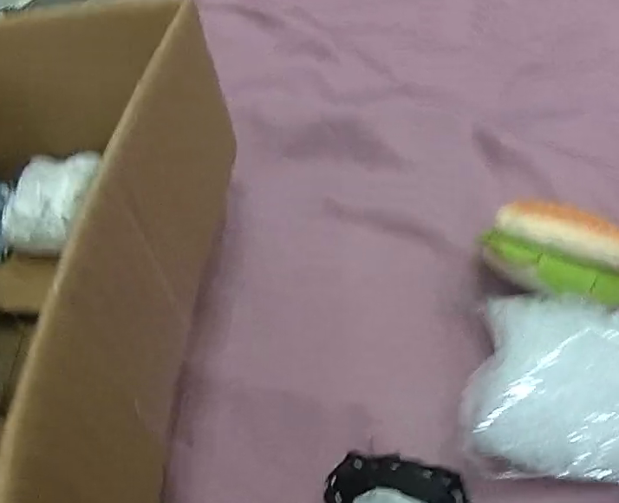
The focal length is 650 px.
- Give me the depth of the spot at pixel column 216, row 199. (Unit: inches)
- 9.3 inches
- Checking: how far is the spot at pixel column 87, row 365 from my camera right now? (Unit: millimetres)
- 144 millimetres
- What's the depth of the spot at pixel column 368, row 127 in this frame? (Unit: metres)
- 0.280 metres
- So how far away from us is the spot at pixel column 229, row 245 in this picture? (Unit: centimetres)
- 25.7 centimetres
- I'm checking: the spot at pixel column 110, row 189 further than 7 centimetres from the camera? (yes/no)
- yes
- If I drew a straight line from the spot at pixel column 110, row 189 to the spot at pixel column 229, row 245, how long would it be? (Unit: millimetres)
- 103 millimetres
